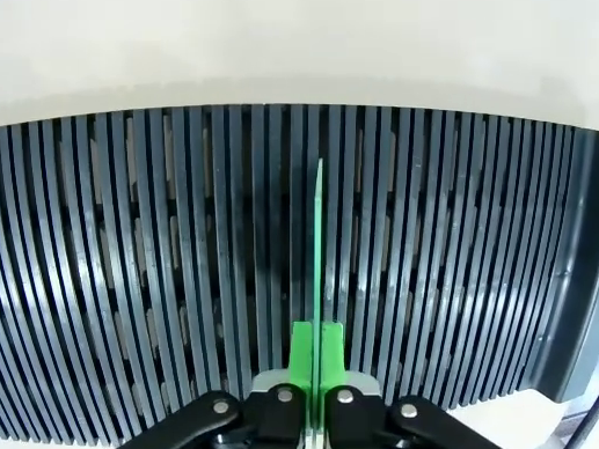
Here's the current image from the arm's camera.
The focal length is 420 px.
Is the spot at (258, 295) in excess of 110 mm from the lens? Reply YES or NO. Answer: YES.
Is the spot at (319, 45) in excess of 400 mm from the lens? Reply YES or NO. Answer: NO.
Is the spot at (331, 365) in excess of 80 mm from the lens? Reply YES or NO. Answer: YES.
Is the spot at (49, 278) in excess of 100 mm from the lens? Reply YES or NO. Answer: YES.
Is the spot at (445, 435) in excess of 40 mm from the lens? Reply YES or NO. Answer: YES.
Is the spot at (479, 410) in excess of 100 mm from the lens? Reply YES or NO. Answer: YES.
